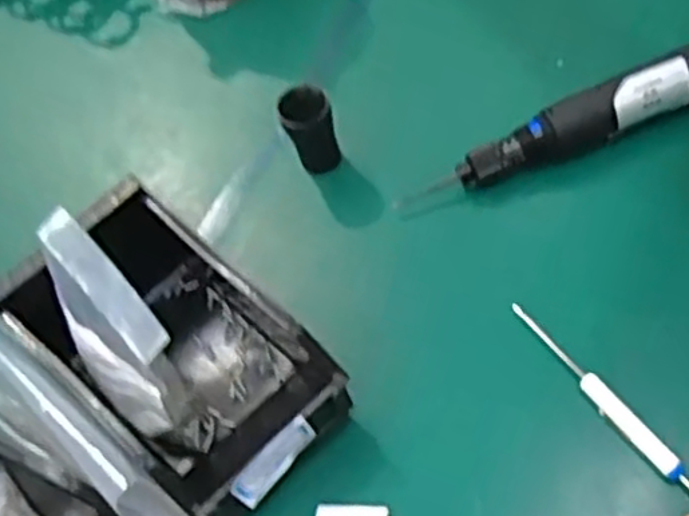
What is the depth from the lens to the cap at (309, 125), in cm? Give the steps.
Edge pixels: (297, 85), (322, 176)
Real size across the line of sight ≈ 5.9 cm
Size in pixels = √((322 - 297)² + (176 - 85)²) = 94 px
Focal length ≈ 860 px
Distance = focal length · real size / size in pixels = 860 · 5.9 / 94 = 54.0 cm
